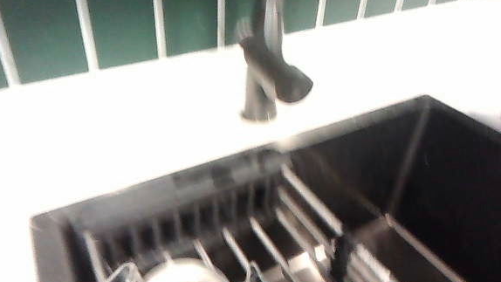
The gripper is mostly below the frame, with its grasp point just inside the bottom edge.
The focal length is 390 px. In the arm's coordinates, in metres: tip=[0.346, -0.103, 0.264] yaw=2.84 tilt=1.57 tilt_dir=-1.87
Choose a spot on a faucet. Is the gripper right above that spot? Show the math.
Faucet: pixel (272, 79)
Where the gripper would land: below the image
Gap right in the image ~ 0.044 m
Gap up in the image ~ 0.277 m
Image right, in the arm's axes = (cos(yaw), sin(yaw)) = (cos(2.84), sin(2.84)) = (-0.955, 0.297)
Image up, in the arm's axes = (-sin(yaw), cos(yaw)) = (-0.297, -0.955)
Move = gap right * image right + gap up * image up = 0.044 * (-0.955, 0.297) + 0.277 * (-0.297, -0.955) = (-0.124, -0.251) m
Goal = tip + move = (0.346, -0.103) + (-0.124, -0.251) = (0.222, -0.354) m
Distance to move = sqrt((-0.124)**2 + (-0.251)**2) = 0.280 m
Lined up (within 0.02 m)? 0.280 >= 0.02, so no
